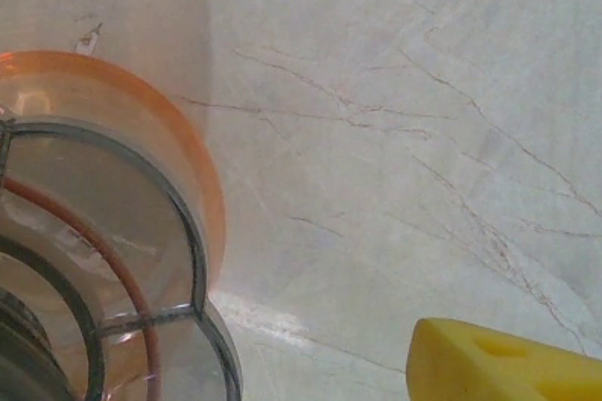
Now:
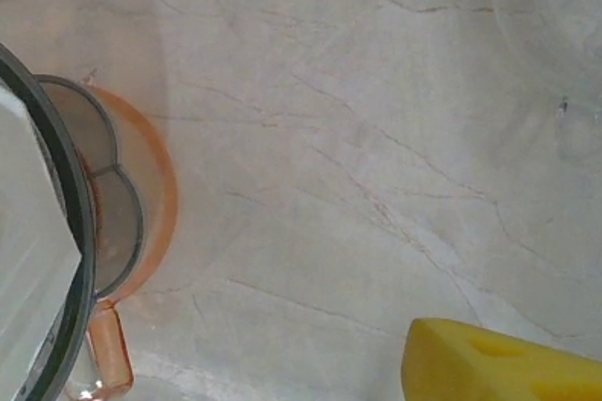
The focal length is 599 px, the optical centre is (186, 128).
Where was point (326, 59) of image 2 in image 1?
[454, 33]
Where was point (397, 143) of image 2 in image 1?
[536, 161]
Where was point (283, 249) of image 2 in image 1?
[360, 295]
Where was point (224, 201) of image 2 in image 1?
[284, 227]
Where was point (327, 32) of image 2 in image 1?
out of view
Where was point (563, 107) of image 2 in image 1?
out of view
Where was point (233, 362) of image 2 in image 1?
out of view
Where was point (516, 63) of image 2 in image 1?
out of view
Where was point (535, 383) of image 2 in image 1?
on the gripper
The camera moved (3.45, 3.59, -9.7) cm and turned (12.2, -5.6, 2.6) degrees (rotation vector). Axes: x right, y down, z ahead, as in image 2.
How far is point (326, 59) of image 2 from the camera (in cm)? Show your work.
Same point in image 1: (454, 33)
Lens distortion: small
Without the rotation = (454, 33) rotated by (-12.2, 5.6, -2.6) degrees = (522, 146)
Shift in x = 522 - 326 = 196 px
Pixels from centre = 522 - 186 = 336 px
Depth = (focal length * move right - pixels from centre * move ahead) / shift = (599 * 3.45 - 336 * (-9.7)) / 196 = (2066.55 - (-3259.2)) / 196 = 5325.75 / 196 = 27.2 cm
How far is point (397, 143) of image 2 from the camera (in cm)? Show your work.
Same point in image 1: (536, 161)
Lens distortion: small
Without the rotation = (536, 161) rotated by (-12.2, 5.6, -2.6) degrees = (638, 280)
Shift in x = 638 - 397 = 241 px
Pixels from centre = 638 - 186 = 452 px
Depth = (focal length * move right - pixels from centre * move ahead) / shift = (599 * 3.45 - 452 * (-9.7)) / 241 = (2066.55 - (-4384.4)) / 241 = 6450.95 / 241 = 26.8 cm
